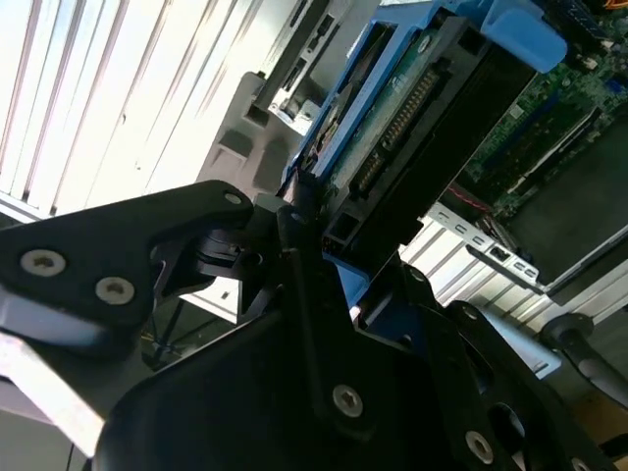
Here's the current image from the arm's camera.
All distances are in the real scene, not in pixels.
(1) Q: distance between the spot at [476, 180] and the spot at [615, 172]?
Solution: 14.0 centimetres
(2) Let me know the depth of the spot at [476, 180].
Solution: 48.5 centimetres
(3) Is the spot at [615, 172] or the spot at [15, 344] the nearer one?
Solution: The spot at [15, 344]
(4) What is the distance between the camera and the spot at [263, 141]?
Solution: 48.2 centimetres
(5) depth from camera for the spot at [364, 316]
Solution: 13.0 centimetres
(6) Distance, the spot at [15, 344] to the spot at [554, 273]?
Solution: 43.9 centimetres
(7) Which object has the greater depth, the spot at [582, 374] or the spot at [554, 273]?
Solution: The spot at [582, 374]
